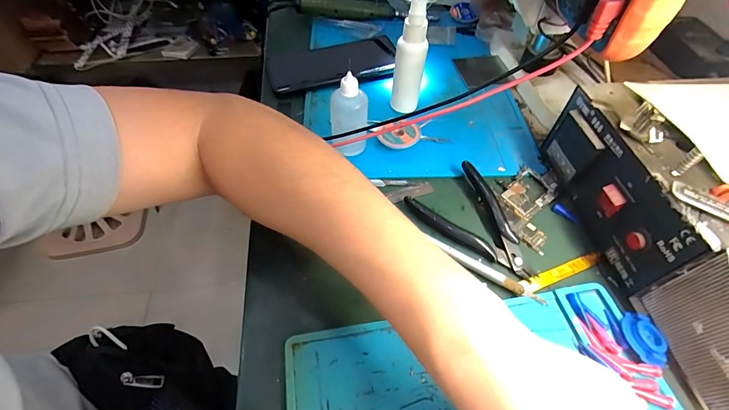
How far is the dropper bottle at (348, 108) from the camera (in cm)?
32.9
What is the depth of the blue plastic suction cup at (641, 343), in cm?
24.4
